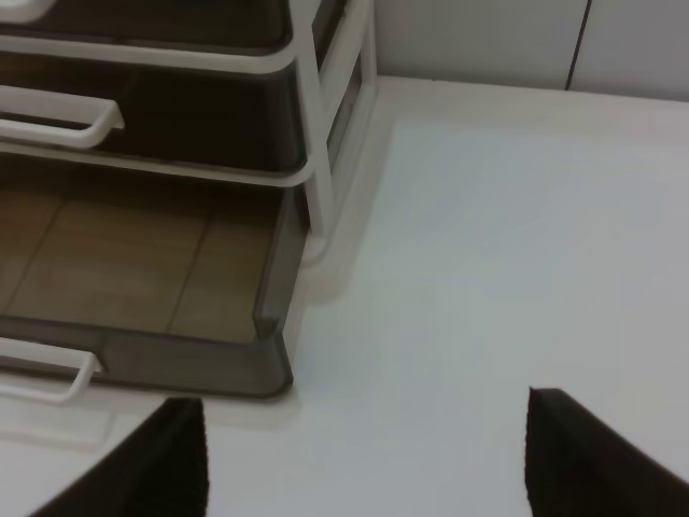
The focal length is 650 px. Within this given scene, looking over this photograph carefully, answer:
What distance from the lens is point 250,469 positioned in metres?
0.401

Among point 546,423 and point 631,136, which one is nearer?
point 546,423

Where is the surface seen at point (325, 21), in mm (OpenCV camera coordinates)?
(-14, -160, 442)

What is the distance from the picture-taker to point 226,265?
47.9 centimetres

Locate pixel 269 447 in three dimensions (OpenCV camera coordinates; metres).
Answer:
(-0.048, 0.117, 0.408)

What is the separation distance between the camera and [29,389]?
1.306 ft

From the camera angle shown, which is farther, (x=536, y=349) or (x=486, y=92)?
(x=486, y=92)

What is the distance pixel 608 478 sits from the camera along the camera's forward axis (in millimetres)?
86

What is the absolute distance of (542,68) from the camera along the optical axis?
57.8 centimetres

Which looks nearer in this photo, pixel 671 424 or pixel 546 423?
pixel 546 423

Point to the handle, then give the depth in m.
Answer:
(48, 376), 0.444 m

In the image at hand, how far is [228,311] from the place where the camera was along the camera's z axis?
1.507 feet

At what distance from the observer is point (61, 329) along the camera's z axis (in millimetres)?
375

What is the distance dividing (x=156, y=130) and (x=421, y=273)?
20.7cm

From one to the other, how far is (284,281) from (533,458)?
0.324 meters

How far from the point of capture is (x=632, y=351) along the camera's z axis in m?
0.436

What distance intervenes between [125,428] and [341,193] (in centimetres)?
22.8

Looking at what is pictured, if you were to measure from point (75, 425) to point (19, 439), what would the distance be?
1.38 inches
